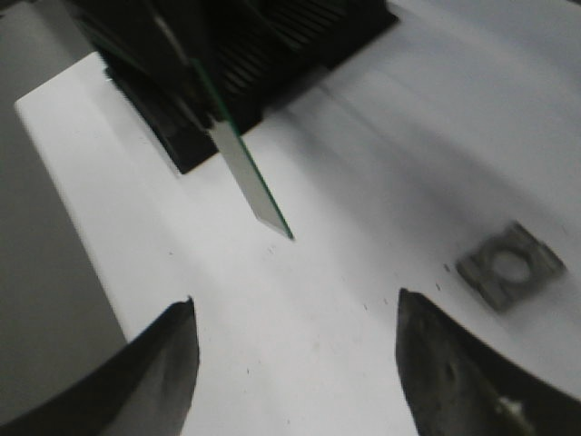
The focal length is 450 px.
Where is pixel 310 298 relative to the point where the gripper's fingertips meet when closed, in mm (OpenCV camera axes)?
(13, 33, 205)

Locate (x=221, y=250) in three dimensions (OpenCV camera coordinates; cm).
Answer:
(-5.4, 3.4, 36.0)

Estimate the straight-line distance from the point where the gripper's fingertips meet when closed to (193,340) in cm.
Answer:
2.7

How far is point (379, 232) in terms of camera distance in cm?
33.8

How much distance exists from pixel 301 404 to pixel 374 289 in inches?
3.55

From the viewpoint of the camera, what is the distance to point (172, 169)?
1.380 ft

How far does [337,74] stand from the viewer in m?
0.439

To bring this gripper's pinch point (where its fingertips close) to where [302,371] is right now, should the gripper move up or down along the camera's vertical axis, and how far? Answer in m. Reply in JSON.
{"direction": "down", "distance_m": 0.076}

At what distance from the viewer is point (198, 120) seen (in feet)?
0.617

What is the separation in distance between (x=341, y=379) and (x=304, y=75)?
0.287m

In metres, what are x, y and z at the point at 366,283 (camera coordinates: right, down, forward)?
(0.056, 0.054, 0.318)

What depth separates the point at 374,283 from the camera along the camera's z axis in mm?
317

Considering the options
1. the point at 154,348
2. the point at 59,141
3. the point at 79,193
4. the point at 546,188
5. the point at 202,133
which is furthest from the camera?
the point at 59,141

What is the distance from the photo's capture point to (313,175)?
1.248ft

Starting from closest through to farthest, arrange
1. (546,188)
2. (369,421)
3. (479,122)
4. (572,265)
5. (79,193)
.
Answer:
(369,421)
(572,265)
(546,188)
(479,122)
(79,193)

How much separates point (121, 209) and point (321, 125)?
0.198 m

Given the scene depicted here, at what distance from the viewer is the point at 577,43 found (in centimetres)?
39.2

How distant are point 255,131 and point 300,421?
254 millimetres

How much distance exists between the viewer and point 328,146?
1.292 ft

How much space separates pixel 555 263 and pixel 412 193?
0.107 meters

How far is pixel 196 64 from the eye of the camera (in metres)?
0.180

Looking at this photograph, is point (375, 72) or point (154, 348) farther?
point (375, 72)

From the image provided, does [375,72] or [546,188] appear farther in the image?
[375,72]

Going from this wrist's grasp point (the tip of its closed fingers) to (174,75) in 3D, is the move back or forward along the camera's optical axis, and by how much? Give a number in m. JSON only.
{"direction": "forward", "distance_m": 0.061}

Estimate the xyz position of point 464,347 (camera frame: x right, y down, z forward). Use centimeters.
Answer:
(3.3, 2.6, 8.5)

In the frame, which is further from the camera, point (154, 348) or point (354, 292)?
point (354, 292)
